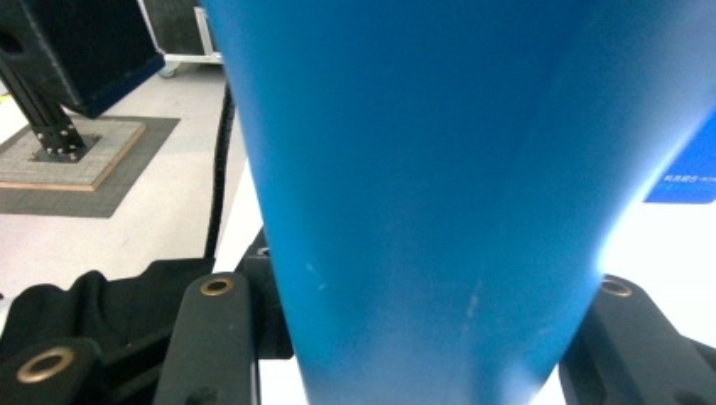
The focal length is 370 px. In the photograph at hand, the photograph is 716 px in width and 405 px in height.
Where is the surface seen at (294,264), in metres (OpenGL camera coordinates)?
(-0.010, -0.010, -0.059)

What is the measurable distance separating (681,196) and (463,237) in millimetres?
335

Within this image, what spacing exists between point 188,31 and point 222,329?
174.9 centimetres

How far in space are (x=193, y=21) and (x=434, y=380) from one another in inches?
68.52

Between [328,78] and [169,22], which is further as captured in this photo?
[169,22]

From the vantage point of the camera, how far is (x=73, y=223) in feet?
3.44

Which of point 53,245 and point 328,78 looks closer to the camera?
point 328,78

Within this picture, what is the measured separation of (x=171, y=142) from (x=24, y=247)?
0.54 m

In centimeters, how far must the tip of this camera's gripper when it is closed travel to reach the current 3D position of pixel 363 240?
6.3

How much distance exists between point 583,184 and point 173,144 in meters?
1.49

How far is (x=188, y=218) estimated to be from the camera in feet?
3.51

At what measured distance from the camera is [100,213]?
1.08 metres

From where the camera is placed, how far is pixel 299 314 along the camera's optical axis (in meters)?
0.07

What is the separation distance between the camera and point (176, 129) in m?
1.41

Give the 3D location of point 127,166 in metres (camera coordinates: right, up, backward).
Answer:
(-0.780, 0.127, -1.241)

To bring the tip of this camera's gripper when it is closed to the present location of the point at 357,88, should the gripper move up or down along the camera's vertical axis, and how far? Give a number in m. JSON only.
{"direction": "up", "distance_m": 0.020}

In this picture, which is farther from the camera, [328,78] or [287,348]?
[287,348]

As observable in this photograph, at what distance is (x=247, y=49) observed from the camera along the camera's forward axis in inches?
1.55

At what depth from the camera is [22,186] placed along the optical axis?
114.7cm

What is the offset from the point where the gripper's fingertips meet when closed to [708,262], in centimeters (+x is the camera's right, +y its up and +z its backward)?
(22.4, -3.1, -12.9)

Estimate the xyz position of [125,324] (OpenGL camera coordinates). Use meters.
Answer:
(-0.189, -0.100, -0.299)

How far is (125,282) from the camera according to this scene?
1.094 ft

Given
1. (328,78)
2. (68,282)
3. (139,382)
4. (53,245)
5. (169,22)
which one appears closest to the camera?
(328,78)

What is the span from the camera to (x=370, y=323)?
0.06 m

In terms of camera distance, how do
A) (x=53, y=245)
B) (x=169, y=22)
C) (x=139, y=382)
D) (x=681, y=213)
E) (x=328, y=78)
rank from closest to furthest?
(x=328, y=78)
(x=139, y=382)
(x=681, y=213)
(x=53, y=245)
(x=169, y=22)

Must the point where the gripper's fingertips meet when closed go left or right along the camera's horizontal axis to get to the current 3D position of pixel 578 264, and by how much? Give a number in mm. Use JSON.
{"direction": "right", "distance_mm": 24}

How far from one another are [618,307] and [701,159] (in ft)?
0.92
